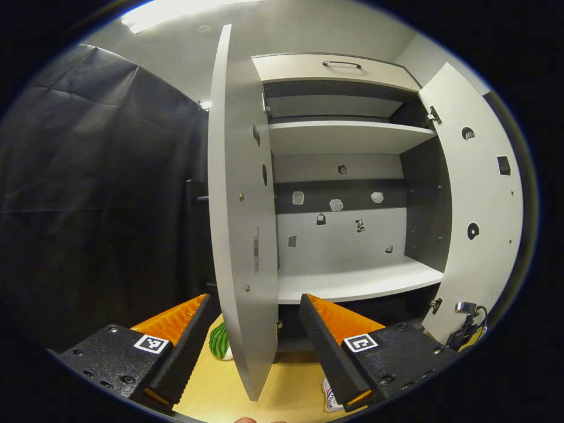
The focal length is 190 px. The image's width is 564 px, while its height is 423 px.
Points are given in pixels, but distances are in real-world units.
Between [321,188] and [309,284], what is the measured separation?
330 mm

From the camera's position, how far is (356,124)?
37.0cm

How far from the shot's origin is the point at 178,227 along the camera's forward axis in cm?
64.8

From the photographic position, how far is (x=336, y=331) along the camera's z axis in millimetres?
88

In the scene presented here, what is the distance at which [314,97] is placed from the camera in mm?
467

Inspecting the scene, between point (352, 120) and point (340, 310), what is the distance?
71.0 centimetres

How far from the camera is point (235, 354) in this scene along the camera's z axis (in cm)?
12.0

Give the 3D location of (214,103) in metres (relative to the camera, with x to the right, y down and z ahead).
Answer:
(-0.051, -0.101, 0.122)

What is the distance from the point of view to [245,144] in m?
0.174

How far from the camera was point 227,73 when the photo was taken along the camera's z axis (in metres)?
0.127

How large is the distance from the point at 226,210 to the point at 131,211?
51.3 cm

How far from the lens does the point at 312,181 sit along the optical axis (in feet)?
1.926

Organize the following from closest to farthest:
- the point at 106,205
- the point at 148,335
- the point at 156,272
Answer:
the point at 148,335 < the point at 106,205 < the point at 156,272

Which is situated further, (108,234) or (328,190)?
(328,190)

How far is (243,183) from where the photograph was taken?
0.160m

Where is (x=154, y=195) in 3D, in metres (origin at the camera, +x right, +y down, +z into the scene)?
(-0.435, -0.063, 0.535)

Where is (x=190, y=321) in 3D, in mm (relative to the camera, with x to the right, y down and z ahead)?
(-56, 82, 91)

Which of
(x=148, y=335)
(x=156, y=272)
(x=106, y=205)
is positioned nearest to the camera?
(x=148, y=335)

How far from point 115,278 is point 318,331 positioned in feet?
1.773

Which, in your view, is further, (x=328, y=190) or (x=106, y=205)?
(x=328, y=190)

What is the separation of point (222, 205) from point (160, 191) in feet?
1.957

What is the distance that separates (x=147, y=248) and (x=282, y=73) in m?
0.709

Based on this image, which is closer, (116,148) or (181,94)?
(116,148)
